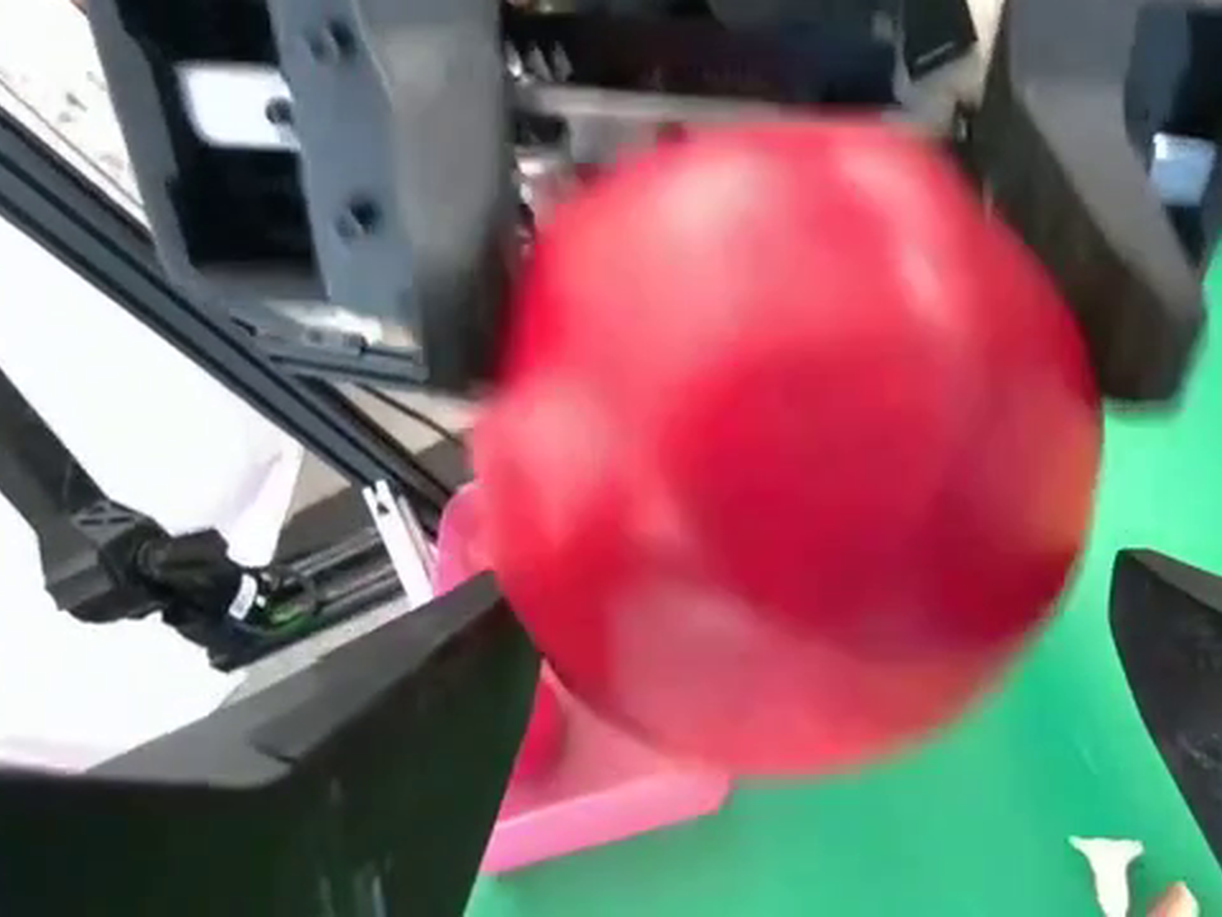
How wide is the round red toy fruit seen at (785, 444), so I know how far to open the claw, in cm? Somewhere near 6.4 cm.
How much distance separates the camera from the round red toy fruit seen at (785, 444), in cm? Roughly 7.1 cm from the viewpoint.
